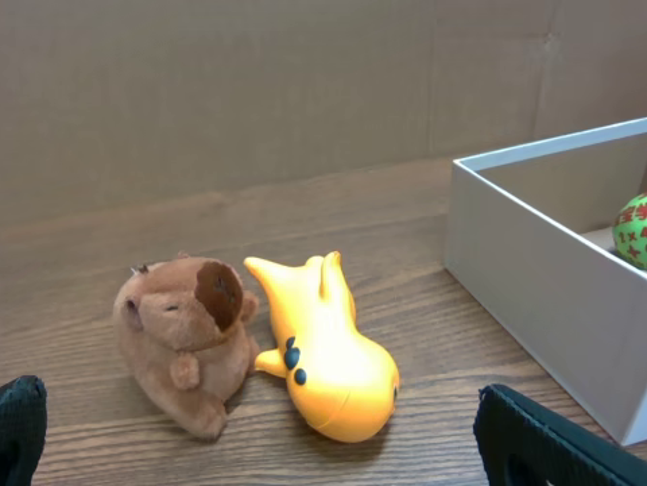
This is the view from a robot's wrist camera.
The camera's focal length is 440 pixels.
Which side of the image would the brown plush animal move toward on its way to the yellow toy, the left or the right? right
Is the measured width of the brown plush animal above 0.14 m? Return a boolean. false
